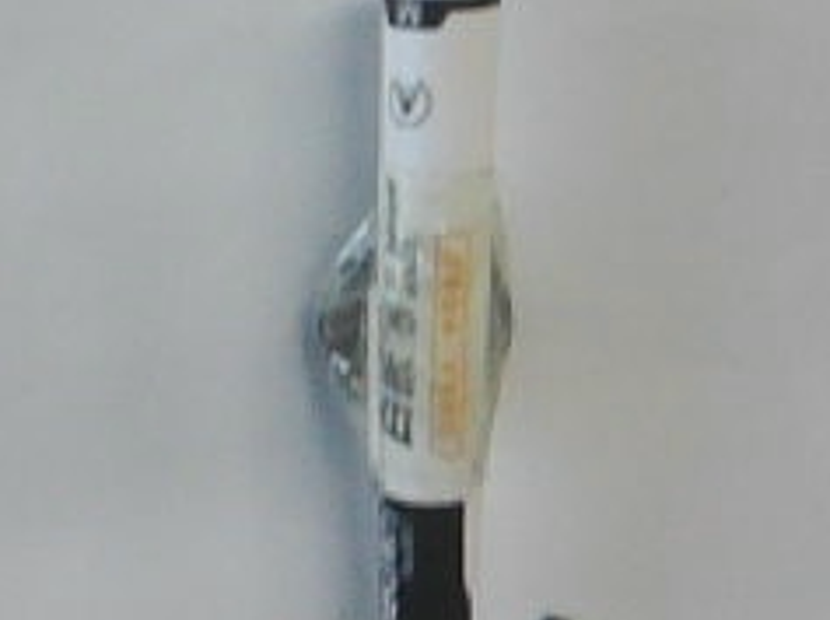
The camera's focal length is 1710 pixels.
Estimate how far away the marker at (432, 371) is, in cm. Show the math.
True size ≈ 1.8 cm
Endpoints: (365, 371), (495, 371)
Apparent size = 495 - 365 = 130 px
Distance = focal length · true size / apparent size = 1710 · 1.8 / 130 = 23.7 cm
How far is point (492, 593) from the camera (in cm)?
28.1
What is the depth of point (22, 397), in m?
0.268
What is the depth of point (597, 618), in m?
0.282
